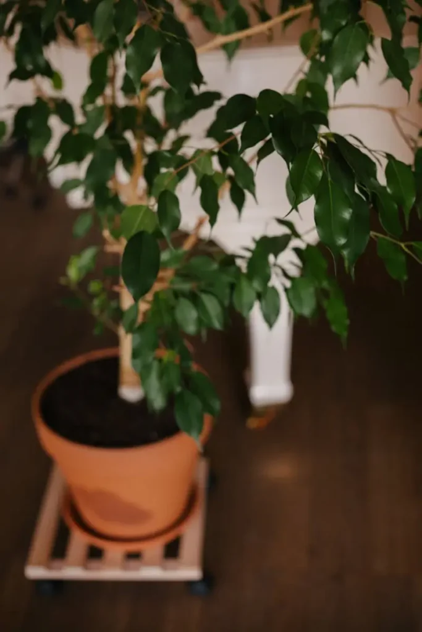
Length of the clay pot rim (longest side)?
Answer:
0.29 m
need width of the wooden plant caddy
Answer:
0.28 m
Estimate the terracotta pot's real width, not how big it looks in the image.
Answer:
0.30 m
